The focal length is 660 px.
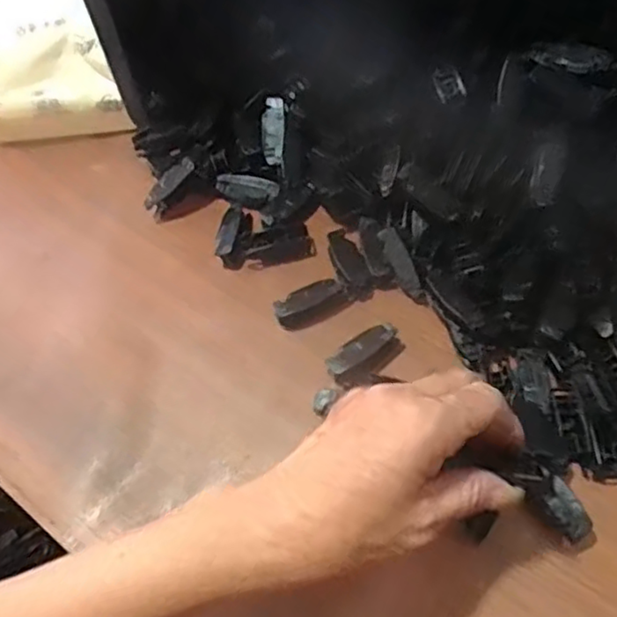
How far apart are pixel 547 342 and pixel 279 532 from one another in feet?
0.71

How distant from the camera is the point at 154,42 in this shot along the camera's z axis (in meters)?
0.48

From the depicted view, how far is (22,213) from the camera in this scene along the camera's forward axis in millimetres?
509

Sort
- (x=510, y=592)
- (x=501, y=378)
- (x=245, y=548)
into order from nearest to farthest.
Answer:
(x=245, y=548), (x=510, y=592), (x=501, y=378)

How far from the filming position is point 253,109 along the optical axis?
503 mm

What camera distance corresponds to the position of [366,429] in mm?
280

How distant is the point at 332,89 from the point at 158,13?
13.4 cm

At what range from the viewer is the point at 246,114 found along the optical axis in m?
0.51

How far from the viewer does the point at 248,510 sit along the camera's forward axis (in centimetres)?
27.1

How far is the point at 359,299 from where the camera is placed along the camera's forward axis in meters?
0.45

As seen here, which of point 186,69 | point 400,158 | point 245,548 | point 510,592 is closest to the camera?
point 245,548

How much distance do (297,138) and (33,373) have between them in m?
0.24

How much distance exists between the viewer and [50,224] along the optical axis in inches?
19.79

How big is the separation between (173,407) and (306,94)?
0.790ft

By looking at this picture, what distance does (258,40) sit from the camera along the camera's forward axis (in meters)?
0.50

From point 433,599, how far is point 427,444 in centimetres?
12.6

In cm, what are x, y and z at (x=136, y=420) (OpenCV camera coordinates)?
(-10.6, 6.9, 41.3)

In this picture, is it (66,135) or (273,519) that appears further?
(66,135)

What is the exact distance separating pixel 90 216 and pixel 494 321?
310 millimetres

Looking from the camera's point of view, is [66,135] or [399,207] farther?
[66,135]

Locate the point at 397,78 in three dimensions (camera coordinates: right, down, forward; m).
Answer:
(0.060, -0.155, 0.446)

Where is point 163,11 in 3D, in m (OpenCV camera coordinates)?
(-0.103, -0.210, 0.469)
